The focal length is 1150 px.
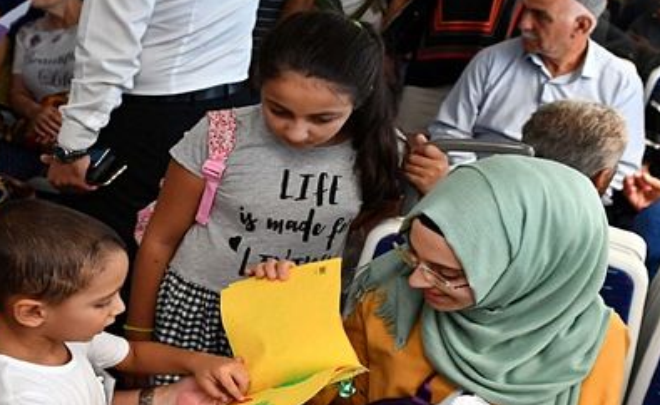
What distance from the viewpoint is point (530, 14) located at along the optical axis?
3958 millimetres

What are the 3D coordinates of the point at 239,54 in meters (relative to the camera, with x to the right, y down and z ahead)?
(-0.27, -0.44, 3.48)

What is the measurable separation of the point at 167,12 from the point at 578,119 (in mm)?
1156

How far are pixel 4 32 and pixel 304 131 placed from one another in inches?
117

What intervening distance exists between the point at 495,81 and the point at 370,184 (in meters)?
1.47

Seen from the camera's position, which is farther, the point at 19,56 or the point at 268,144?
the point at 19,56

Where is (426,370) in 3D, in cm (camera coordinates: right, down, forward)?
(20, 35, 239)

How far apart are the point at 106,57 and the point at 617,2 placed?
8.88ft

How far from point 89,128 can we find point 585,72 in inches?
68.4

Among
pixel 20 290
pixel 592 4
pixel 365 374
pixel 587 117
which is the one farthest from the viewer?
pixel 592 4

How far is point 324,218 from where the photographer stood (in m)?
2.71

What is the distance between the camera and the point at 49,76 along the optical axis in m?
5.10

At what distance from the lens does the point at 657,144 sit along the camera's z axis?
15.3 ft

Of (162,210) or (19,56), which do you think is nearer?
(162,210)

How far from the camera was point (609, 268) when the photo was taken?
2.40 m

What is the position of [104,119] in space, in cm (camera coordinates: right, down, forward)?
(-63, -23, 323)

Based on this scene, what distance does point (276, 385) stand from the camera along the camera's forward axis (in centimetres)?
223

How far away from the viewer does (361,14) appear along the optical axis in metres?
4.99

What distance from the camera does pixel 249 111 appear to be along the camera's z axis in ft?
8.89

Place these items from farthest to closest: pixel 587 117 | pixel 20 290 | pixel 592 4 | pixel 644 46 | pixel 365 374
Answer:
pixel 644 46
pixel 592 4
pixel 587 117
pixel 365 374
pixel 20 290

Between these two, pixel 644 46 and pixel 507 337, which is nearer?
pixel 507 337

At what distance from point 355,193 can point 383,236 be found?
0.20 metres

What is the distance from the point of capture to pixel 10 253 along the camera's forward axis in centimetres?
204
